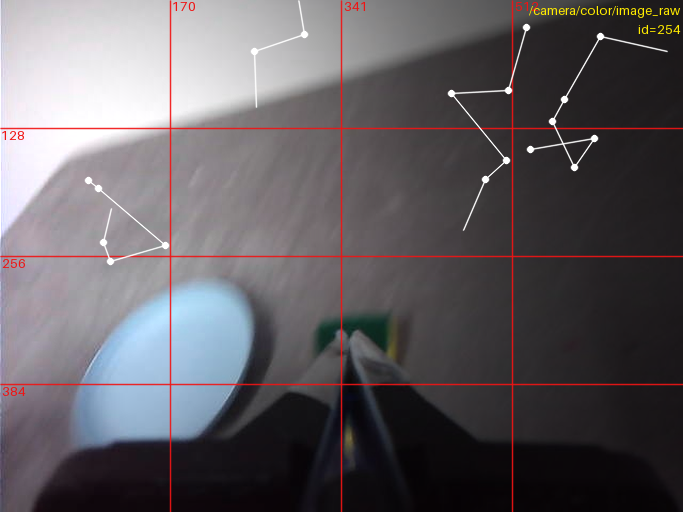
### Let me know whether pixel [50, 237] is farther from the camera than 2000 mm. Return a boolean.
false

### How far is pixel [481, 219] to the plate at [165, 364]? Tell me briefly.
Straight line: 350 mm.

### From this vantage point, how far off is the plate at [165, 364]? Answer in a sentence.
That's 496 mm.

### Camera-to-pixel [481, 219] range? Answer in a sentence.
Its depth is about 464 mm.

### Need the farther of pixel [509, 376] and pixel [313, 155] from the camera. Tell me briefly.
pixel [313, 155]

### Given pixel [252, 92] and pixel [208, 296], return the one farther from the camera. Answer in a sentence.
My answer is pixel [252, 92].

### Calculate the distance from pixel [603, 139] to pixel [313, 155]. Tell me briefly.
roughly 350 mm

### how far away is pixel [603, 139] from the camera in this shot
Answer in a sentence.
I'd estimate 468 mm.

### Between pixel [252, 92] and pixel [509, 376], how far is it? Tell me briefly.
Roughly 671 mm in a straight line.

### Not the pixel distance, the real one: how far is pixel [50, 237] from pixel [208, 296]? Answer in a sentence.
It comes to 447 mm.

